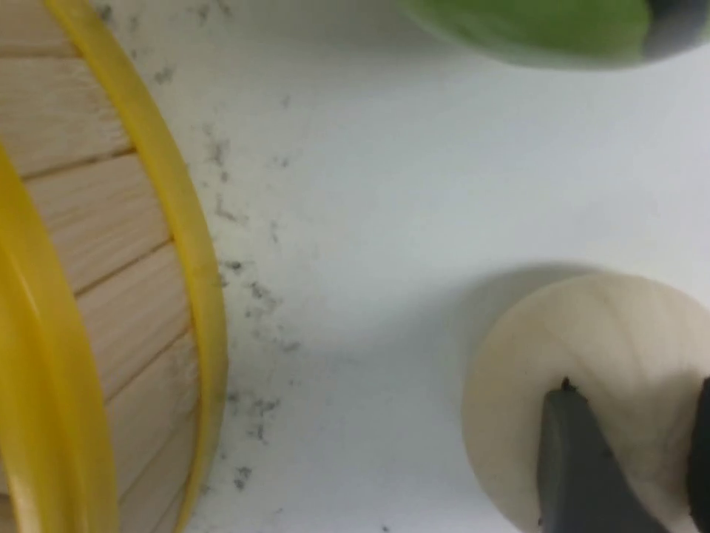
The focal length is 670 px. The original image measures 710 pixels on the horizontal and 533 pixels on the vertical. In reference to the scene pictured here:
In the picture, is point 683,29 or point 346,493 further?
point 346,493

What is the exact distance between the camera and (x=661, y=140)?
0.418 feet

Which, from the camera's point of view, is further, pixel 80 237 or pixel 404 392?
pixel 404 392

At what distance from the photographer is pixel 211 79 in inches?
5.54

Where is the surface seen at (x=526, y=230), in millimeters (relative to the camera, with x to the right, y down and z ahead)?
(35, -7, 137)

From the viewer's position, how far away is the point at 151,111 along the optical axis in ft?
0.461

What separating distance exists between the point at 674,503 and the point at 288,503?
0.297 feet

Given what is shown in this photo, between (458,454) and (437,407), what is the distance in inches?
0.49

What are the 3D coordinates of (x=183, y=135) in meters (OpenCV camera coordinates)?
(-0.036, -0.028, 0.145)

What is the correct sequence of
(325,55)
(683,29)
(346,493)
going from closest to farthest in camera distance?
(683,29) < (325,55) < (346,493)

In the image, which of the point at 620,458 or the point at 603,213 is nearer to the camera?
the point at 620,458

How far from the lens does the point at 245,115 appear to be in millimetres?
142

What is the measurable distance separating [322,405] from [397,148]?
0.203 ft

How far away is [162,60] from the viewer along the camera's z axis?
5.57 inches

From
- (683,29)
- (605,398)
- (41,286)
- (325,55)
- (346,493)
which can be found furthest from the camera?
(346,493)

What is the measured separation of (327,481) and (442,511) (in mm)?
28

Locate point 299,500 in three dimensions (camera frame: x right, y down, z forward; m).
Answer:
(-0.014, 0.058, 0.165)

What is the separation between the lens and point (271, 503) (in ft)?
0.546

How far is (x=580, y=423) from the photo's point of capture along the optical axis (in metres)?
0.098

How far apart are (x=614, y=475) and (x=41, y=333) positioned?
78mm

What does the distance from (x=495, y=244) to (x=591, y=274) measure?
0.067ft

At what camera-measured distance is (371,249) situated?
14.4cm

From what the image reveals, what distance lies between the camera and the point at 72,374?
0.314 feet
